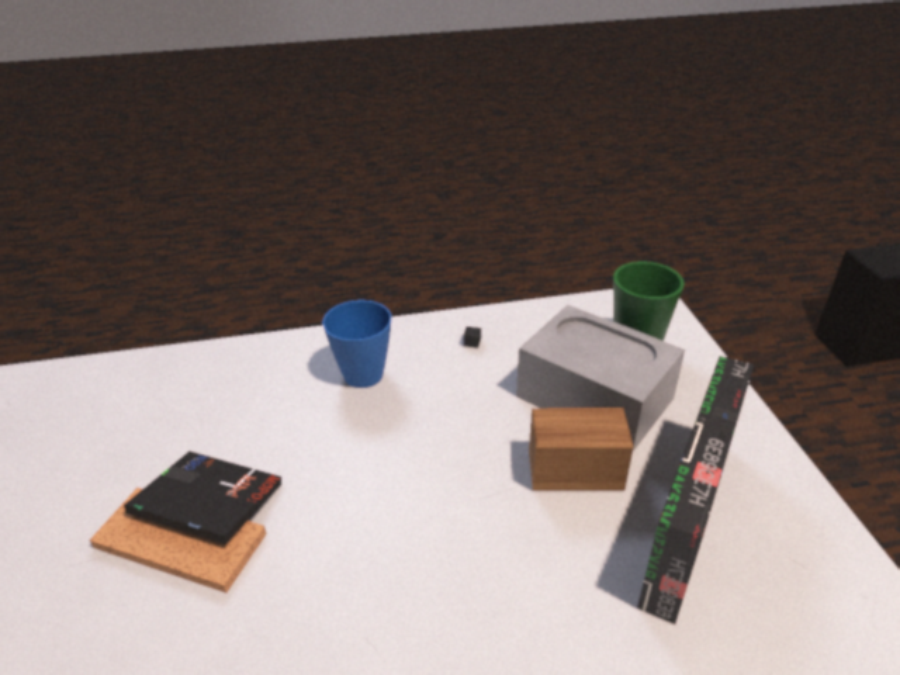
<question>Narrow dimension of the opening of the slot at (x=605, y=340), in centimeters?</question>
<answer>4</answer>
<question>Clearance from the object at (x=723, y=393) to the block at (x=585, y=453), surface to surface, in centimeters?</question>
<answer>4</answer>
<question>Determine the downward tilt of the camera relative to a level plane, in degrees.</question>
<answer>37</answer>
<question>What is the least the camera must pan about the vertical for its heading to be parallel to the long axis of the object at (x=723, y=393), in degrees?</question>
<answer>29</answer>
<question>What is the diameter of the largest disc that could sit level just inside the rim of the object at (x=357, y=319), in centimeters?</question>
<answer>6</answer>
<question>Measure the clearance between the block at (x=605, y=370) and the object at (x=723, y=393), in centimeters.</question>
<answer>4</answer>
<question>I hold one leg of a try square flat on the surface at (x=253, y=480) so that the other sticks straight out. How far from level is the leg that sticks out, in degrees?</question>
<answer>78</answer>
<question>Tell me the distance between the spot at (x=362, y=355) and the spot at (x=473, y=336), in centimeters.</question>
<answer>13</answer>
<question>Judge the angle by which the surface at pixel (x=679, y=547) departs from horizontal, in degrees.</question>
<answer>90</answer>
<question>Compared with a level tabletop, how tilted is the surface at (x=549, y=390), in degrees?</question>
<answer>90</answer>
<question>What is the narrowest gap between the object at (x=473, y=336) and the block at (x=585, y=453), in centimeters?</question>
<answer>15</answer>
